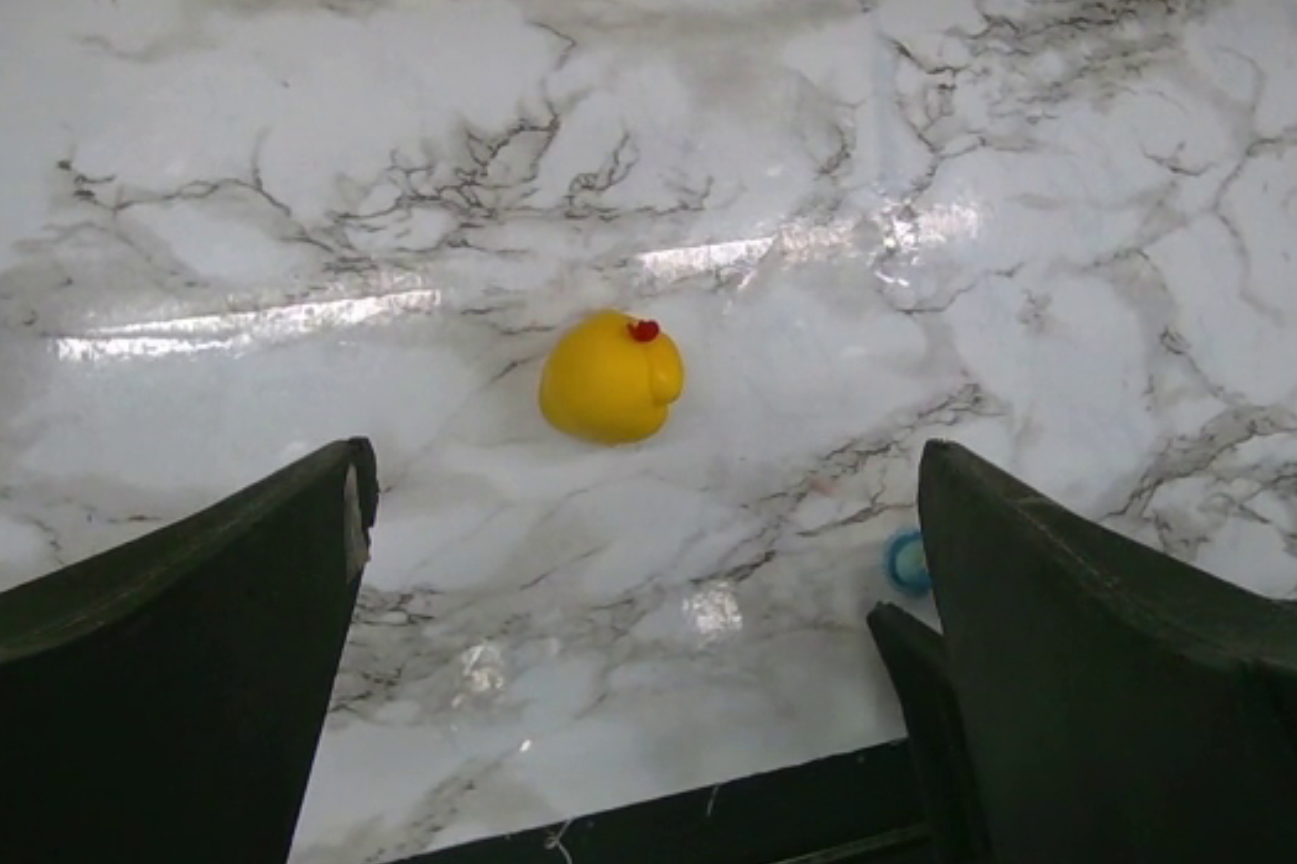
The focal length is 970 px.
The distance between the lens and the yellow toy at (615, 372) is 27 cm.
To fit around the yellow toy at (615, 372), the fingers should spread 4 cm.
